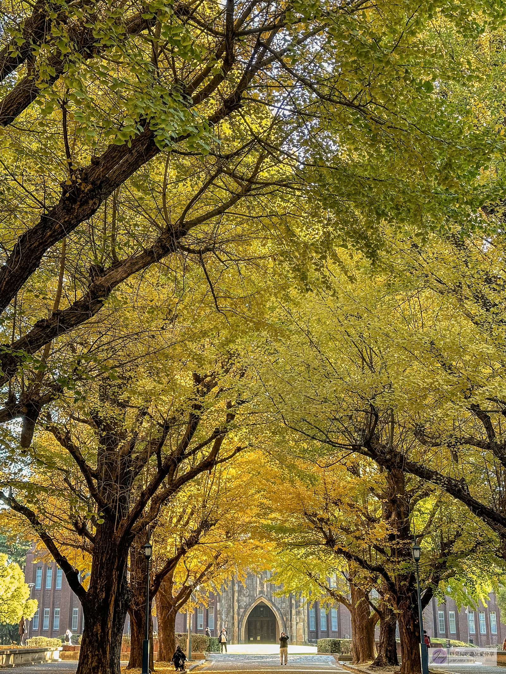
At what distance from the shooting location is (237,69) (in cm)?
806

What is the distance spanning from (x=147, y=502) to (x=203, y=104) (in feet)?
29.8

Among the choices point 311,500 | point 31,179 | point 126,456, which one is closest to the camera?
point 31,179

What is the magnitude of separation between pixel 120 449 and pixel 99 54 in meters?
10.4

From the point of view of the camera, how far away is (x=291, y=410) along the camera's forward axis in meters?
12.9

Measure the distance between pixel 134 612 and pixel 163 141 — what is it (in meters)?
18.1

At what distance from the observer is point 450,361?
37.3 feet

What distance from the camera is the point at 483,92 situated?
42.3 ft

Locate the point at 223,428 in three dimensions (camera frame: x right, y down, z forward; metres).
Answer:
(-0.72, 2.21, 15.47)

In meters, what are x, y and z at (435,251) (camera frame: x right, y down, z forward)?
(3.49, -1.64, 12.25)

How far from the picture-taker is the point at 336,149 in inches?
337

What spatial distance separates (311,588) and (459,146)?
25.2m

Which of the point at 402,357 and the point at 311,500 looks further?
the point at 311,500

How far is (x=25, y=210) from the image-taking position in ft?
25.9

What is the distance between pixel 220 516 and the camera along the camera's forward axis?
20812 mm

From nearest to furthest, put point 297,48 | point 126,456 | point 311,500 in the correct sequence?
point 297,48, point 126,456, point 311,500

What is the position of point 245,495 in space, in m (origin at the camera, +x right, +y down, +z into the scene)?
(-0.24, 5.39, 21.67)

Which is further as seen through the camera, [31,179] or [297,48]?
[31,179]

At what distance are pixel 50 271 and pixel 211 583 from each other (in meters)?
26.2

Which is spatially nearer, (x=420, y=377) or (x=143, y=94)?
(x=143, y=94)

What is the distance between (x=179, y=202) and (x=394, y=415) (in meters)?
7.23

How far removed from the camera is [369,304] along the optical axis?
13133mm

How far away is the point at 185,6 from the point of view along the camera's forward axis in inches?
238
